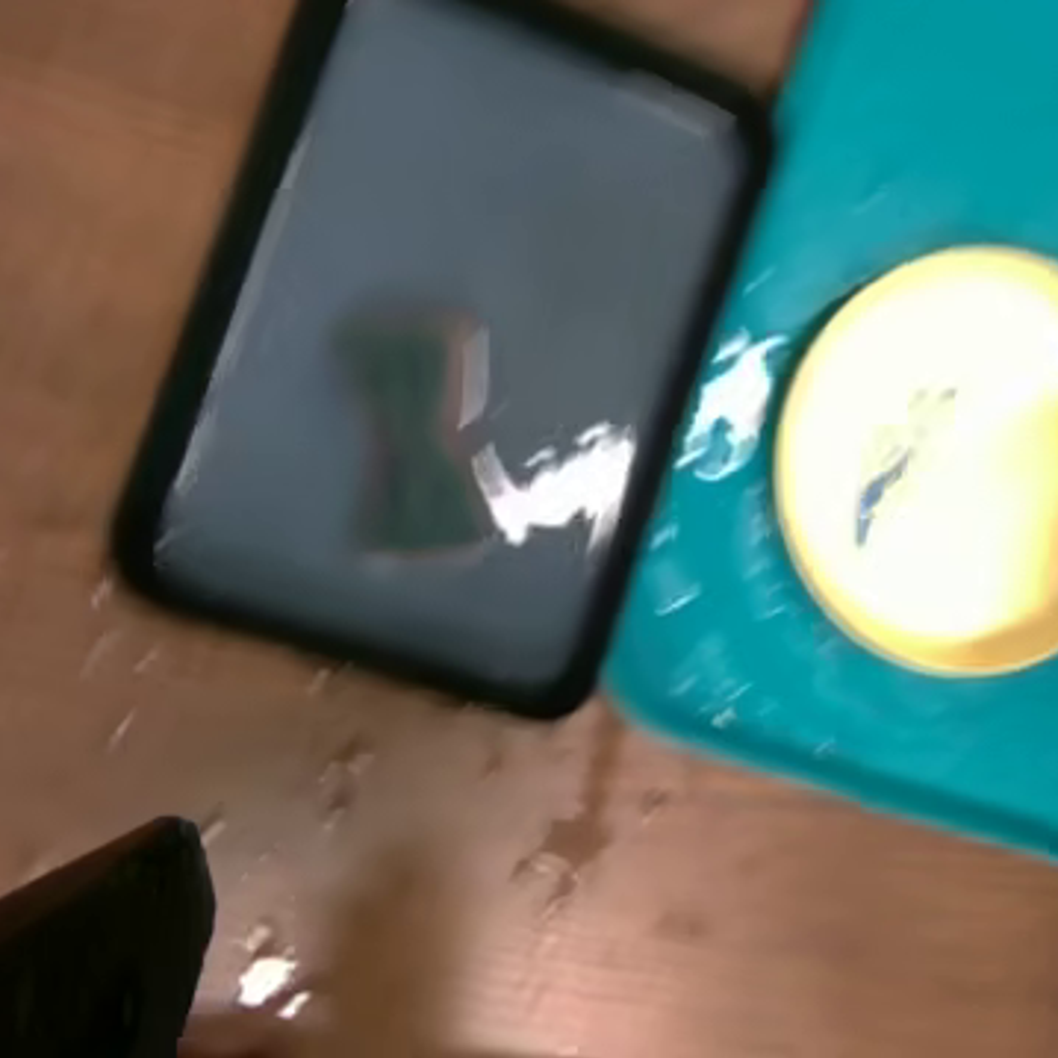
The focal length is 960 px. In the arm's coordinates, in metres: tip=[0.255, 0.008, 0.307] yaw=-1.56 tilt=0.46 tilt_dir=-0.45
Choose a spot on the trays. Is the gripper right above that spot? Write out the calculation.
Trays: pixel (526, 635)
Spot straight below the gripper: (511, 576)
Offset right in the picture ≈ 0.006 m
Offset up in the picture ≈ -0.025 m
Picture right, in the arm's axes = (cos(yaw), sin(yaw)) = (cos(-1.56), sin(-1.56)) = (0.011, -1.000)
Picture up, in the arm's axes = (-sin(yaw), cos(yaw)) = (1.000, 0.011)
Move = offset right · picture right + offset up · picture up = 0.006 · (0.011, -1.000) + (-0.025) · (1.000, 0.011) = (-0.025, -0.006) m
New position = tip + move = (0.255, 0.008) + (-0.025, -0.006) = (0.230, 0.002) m
Distance to move = √((-0.025)² + (-0.006)²) = 0.026 m
Lined up (within 0.02 m)? 0.026 ≥ 0.02, so no
